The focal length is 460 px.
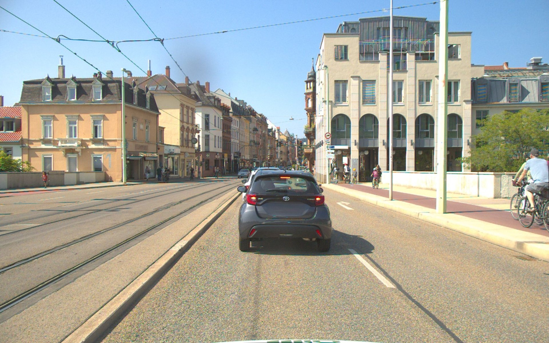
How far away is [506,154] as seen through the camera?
3845 centimetres

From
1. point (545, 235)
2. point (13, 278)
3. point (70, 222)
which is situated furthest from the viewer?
point (70, 222)

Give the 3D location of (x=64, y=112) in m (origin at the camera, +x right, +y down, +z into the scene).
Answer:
(-23.15, -5.82, 49.86)

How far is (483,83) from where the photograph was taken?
48.1 metres

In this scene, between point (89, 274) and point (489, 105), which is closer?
point (89, 274)

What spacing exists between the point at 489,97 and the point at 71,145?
4423 centimetres

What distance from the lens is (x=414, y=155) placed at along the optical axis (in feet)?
155

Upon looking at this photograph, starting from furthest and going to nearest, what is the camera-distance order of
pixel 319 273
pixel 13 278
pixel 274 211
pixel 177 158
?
pixel 177 158 > pixel 274 211 > pixel 319 273 > pixel 13 278

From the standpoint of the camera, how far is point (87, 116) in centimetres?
4964

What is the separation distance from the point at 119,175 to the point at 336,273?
45998mm

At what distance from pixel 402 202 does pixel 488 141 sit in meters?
25.1

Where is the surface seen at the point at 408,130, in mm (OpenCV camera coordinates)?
(13259, -3749, 47257)

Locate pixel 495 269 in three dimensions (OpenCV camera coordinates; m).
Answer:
(3.47, 1.53, 7.39)

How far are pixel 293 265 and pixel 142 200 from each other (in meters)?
15.4

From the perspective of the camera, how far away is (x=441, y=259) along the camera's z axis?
26.6 ft

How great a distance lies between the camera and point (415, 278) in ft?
22.0

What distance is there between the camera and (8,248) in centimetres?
845

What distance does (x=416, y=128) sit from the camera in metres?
47.6

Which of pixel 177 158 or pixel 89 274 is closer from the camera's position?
pixel 89 274

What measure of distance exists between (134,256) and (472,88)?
158 feet

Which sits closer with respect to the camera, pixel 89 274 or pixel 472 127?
pixel 89 274

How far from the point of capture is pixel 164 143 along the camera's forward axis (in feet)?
226

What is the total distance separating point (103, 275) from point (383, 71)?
4437 cm
